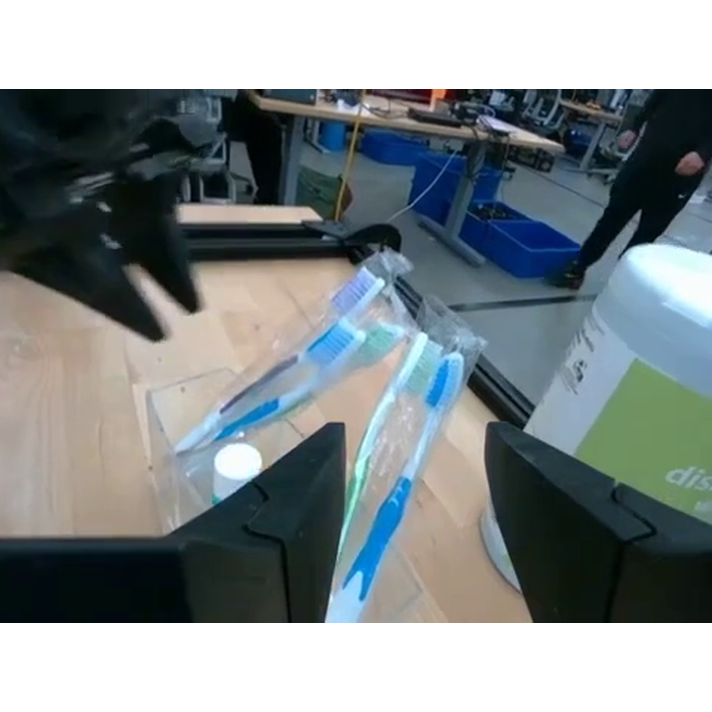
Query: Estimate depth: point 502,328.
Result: 238.3 cm
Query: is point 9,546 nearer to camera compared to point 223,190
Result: yes
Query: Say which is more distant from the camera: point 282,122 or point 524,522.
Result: point 282,122
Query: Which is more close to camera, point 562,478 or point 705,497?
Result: point 562,478
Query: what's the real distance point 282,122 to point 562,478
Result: 244.7 cm
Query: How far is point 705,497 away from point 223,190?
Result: 223.5 cm
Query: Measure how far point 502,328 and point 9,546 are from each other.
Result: 247.2 cm
